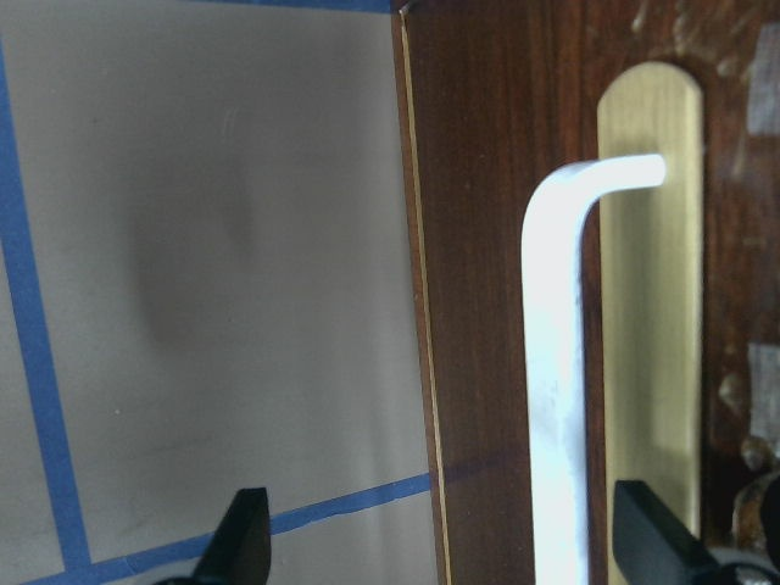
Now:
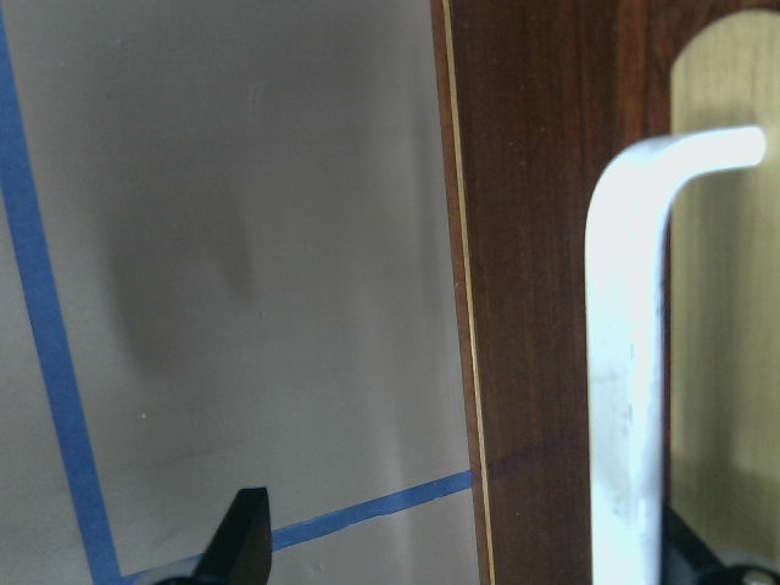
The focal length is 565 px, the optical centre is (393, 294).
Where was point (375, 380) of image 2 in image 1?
[338, 385]
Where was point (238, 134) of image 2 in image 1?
[212, 155]
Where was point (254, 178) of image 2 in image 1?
[226, 195]
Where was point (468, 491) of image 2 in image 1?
[427, 493]
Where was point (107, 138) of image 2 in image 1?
[92, 157]
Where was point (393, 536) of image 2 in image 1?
[353, 535]
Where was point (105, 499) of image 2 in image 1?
[79, 488]
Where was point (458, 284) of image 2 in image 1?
[417, 297]
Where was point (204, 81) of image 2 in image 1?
[182, 107]
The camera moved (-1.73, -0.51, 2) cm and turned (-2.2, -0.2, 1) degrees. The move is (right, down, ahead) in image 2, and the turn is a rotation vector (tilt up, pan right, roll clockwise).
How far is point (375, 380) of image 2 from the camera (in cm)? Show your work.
Same point in image 1: (338, 385)
Lens distortion: small
Corrected for the turn = (338, 385) rotated by (2.2, 0.2, -1) degrees = (342, 364)
Shift in x = 342 − 375 = -33 px
Pixels from centre = 342 − 393 = -51 px
Depth = (focal length × move right − pixels from centre × move ahead) / shift = (565 × (-1.73) − (-51) × 2) / (-33) = (-977.45 − (-102)) / (-33) = -875.45 / (-33) = 26.5 cm
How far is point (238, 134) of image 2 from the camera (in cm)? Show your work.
Same point in image 1: (212, 155)
Lens distortion: small
Corrected for the turn = (212, 155) rotated by (2.2, 0.2, -1) degrees = (210, 135)
Shift in x = 210 − 238 = -28 px
Pixels from centre = 210 − 393 = -183 px
Depth = (focal length × move right − pixels from centre × move ahead) / shift = (565 × (-1.73) − (-183) × 2) / (-28) = (-977.45 − (-366)) / (-28) = -611.45 / (-28) = 21.8 cm
